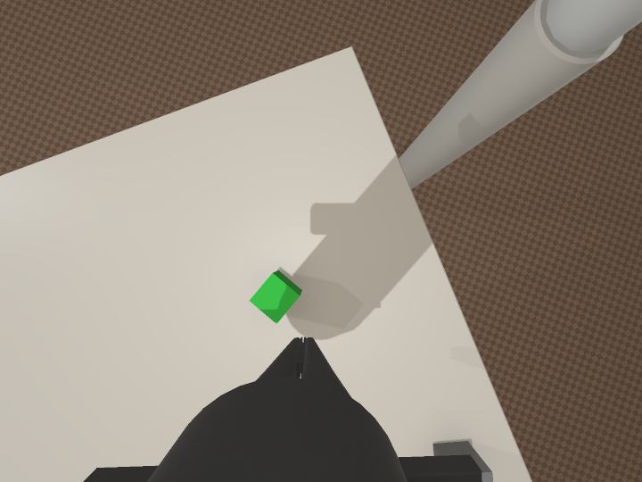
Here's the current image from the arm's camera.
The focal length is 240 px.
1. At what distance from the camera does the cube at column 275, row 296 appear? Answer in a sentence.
The camera sees the cube at column 275, row 296 at a depth of 20.1 centimeters.
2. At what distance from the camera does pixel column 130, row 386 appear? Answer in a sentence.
The camera sees pixel column 130, row 386 at a depth of 22.5 centimeters.
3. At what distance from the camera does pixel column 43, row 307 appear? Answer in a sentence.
The camera sees pixel column 43, row 307 at a depth of 22.7 centimeters.
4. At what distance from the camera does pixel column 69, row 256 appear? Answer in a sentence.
The camera sees pixel column 69, row 256 at a depth of 23.0 centimeters.
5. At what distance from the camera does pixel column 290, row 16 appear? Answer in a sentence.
The camera sees pixel column 290, row 16 at a depth of 95.7 centimeters.
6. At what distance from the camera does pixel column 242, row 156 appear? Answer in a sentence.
The camera sees pixel column 242, row 156 at a depth of 23.7 centimeters.
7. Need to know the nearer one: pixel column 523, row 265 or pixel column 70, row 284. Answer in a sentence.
Checking pixel column 523, row 265 against pixel column 70, row 284, the one with less depth is pixel column 70, row 284.
